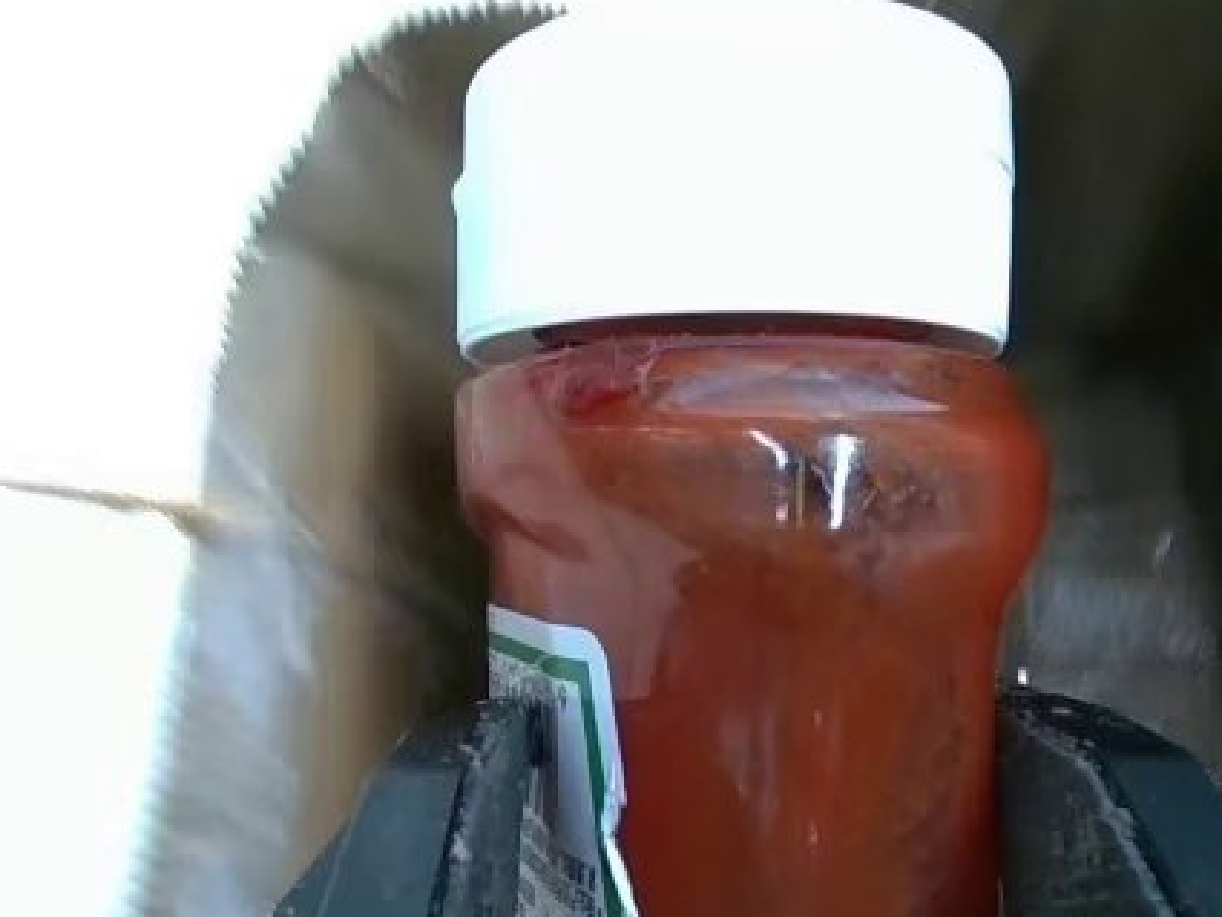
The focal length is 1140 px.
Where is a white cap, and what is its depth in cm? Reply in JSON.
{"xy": [800, 156], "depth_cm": 7.9}
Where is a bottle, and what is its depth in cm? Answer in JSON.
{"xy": [754, 464], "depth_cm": 8.1}
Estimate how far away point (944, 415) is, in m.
0.08
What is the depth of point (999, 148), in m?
0.09
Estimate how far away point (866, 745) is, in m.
0.08
